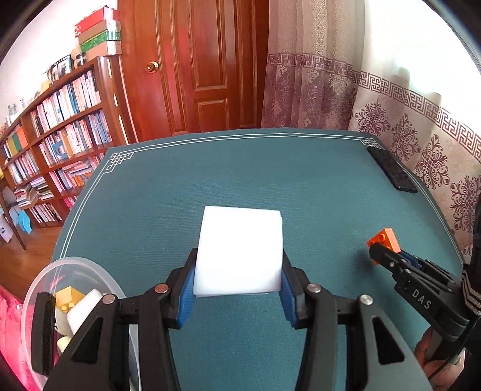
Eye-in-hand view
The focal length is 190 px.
I'm wondering whether the white foam sponge located at (x=239, y=253) is less wide than 2 centimetres. Answer in JSON.
Answer:
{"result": false}
In three-dimensional space, how far apart are the round translucent plastic tub located at (x=89, y=272) and the white foam sponge located at (x=239, y=253) (cm)? No need to be exact. Answer in JSON.
Answer:
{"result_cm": 17}
the depth at the round translucent plastic tub located at (x=89, y=272) (cm)? No need to be exact. Answer in JSON.
Answer:
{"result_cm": 14}
How far away does the white foam sponge located at (x=239, y=253) sit from the point where this was shot (cm)? No need to be exact. Answer in JSON.
Answer:
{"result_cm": 10}
